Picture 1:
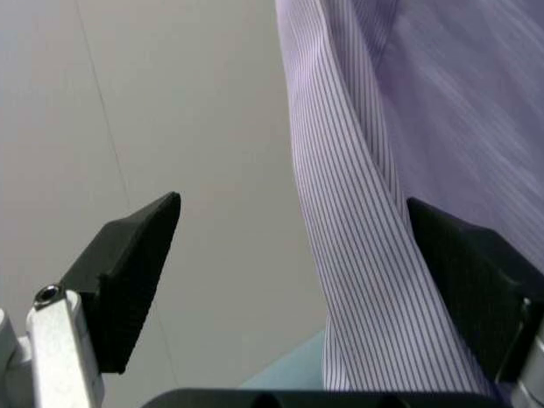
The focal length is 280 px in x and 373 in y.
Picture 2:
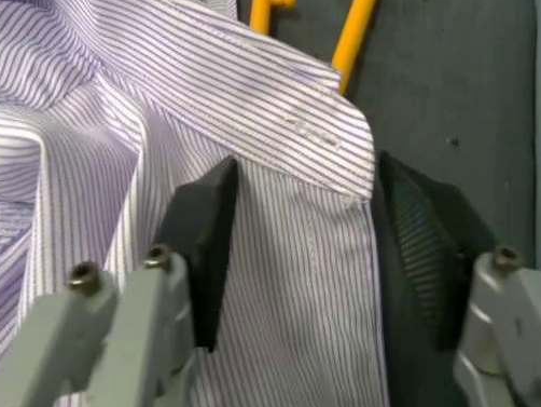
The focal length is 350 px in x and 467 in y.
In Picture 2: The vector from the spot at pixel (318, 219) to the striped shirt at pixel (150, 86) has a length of 8.7 cm.
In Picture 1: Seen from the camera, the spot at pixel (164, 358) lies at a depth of 48.0 cm.
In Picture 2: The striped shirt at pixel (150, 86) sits 15.6 cm from the camera.
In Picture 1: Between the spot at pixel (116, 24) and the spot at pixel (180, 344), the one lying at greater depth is the spot at pixel (116, 24).
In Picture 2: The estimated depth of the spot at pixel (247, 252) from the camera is 14.5 cm.
